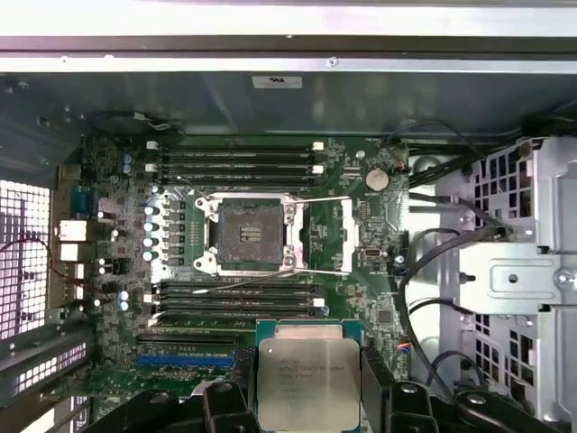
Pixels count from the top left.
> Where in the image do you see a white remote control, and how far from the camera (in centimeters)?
I don't see a white remote control.
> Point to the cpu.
(306, 379)
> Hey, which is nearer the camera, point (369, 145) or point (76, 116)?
point (76, 116)
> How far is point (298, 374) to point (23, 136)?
23.3 centimetres
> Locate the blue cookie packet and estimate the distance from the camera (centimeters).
There isn't a blue cookie packet in this view.
